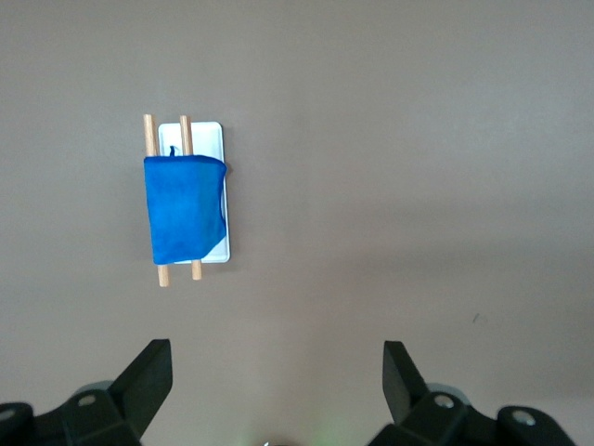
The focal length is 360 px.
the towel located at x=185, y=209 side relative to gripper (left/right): left
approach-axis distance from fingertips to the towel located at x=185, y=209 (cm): 36.2
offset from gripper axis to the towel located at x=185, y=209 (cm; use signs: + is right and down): -15.6, -5.6
